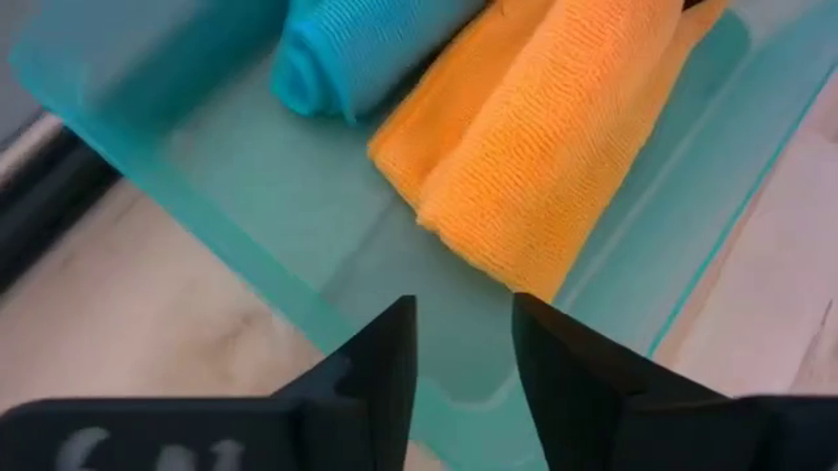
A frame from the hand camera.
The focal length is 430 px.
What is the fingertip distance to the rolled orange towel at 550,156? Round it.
The rolled orange towel at 550,156 is 0.07 m away.
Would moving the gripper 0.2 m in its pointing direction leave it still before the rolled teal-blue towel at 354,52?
no
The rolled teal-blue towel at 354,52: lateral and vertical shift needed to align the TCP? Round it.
The offset is 0.04 m left and 0.07 m up.
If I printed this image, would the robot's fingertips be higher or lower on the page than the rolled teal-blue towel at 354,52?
The robot's fingertips are lower in the image.
